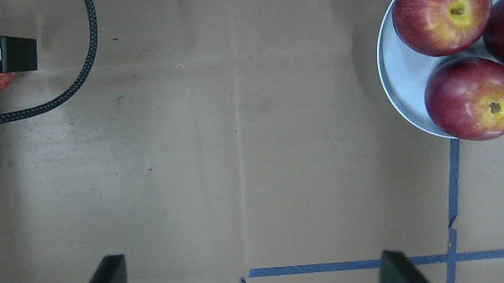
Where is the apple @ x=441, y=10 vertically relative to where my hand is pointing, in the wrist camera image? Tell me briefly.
12.4 centimeters up.
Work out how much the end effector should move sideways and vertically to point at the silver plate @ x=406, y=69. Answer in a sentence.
That's 17.9 centimeters to the right and 7.3 centimeters up.
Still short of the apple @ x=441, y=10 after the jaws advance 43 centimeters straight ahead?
no
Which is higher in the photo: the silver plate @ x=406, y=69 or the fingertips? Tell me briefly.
In the photo, the silver plate @ x=406, y=69 appears higher than the fingertips.
